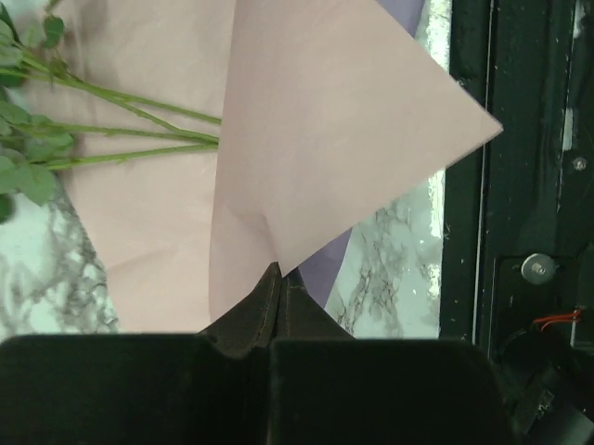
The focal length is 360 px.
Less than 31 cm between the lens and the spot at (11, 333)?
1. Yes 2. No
2
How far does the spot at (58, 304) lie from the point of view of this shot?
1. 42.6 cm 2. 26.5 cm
1
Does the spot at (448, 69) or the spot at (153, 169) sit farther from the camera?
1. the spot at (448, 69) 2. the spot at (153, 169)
2
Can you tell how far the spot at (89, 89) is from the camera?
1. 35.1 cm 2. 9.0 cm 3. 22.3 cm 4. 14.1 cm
1
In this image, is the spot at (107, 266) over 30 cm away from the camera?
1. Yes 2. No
1
